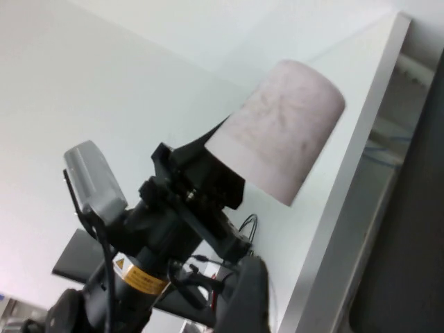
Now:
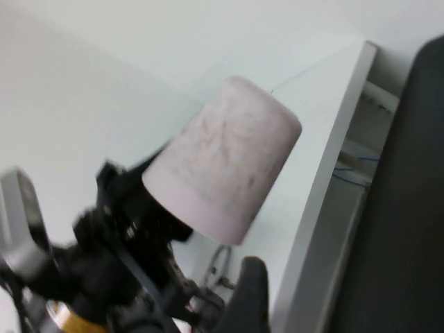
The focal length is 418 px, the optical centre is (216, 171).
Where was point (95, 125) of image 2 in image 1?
[125, 104]
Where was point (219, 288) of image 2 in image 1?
hidden
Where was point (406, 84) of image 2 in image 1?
[441, 55]
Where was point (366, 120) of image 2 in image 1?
[399, 96]
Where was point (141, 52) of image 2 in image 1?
[170, 30]
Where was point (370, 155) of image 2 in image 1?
[403, 133]
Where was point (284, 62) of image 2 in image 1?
[314, 37]
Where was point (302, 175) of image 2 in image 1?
[330, 150]
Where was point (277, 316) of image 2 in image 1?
[303, 289]
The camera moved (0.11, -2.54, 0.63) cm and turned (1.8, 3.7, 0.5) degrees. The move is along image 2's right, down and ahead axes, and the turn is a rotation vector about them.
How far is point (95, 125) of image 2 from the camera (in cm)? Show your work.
Match in image 1: (125, 104)
Lens distortion: small
With the camera's turn undone = (125, 104) rotated by (-1.8, -3.7, -0.5) degrees = (96, 117)
Parallax in y = 117 - 125 = -8 px, too small to triangulate
Depth by eye ≈ 136.7 cm
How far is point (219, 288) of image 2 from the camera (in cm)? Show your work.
Match in image 1: hidden, so can't triangulate
Depth by eye ≈ 109.1 cm
